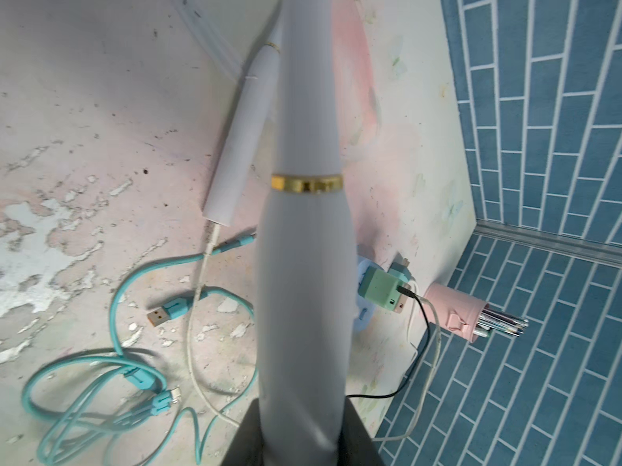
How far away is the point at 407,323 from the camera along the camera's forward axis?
629mm

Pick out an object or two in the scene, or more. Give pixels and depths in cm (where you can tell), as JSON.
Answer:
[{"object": "green adapter", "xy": [380, 289], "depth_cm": 34.4}, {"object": "black cable", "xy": [426, 324]}]

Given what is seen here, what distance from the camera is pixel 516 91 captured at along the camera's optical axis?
17.39 inches

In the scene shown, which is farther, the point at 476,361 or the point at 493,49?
the point at 476,361

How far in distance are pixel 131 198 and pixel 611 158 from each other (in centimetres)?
66.6

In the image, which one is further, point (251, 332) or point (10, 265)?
point (251, 332)

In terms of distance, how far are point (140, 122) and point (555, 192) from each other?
0.712 meters

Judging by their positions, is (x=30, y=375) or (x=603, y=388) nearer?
(x=30, y=375)

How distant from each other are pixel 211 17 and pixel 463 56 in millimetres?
409

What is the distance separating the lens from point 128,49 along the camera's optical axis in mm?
167

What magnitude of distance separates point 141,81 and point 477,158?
61.6cm

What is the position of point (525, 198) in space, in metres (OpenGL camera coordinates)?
(0.467, 0.068, -0.605)

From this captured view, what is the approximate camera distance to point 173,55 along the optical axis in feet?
0.603

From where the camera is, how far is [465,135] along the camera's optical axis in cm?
55.3

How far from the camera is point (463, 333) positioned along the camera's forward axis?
559mm

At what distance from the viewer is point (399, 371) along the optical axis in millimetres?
682

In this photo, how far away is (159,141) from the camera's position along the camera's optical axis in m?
0.188

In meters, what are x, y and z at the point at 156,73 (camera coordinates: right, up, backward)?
(-0.103, 0.099, -0.179)
